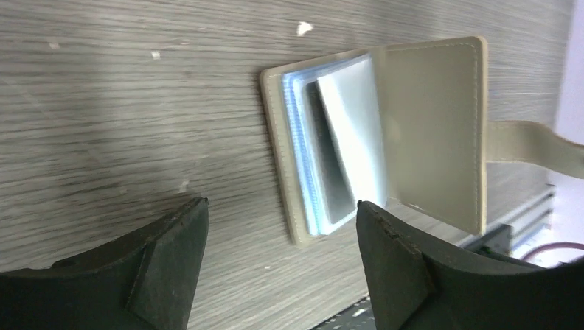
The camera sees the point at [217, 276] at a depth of 163 mm.
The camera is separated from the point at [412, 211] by 272 mm.
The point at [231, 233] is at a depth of 165 mm.
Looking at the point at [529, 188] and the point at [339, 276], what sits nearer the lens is the point at [339, 276].
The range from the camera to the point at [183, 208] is 130 mm.
